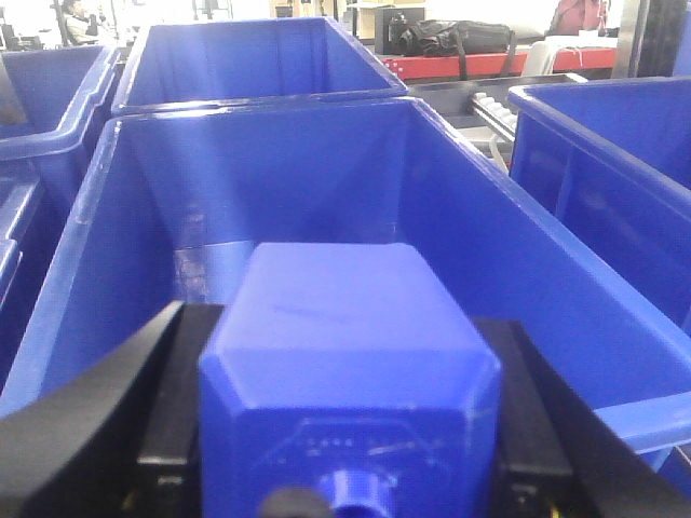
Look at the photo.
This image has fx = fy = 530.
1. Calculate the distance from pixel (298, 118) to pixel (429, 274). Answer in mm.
approximately 524 mm
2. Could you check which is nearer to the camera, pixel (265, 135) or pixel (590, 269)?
pixel (590, 269)
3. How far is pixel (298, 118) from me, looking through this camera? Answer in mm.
approximately 609 mm
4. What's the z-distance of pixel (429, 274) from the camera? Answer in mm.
approximately 108 mm
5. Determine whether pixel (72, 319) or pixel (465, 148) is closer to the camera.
pixel (72, 319)
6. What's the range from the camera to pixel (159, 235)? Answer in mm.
approximately 633 mm
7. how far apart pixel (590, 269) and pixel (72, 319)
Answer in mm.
approximately 326 mm
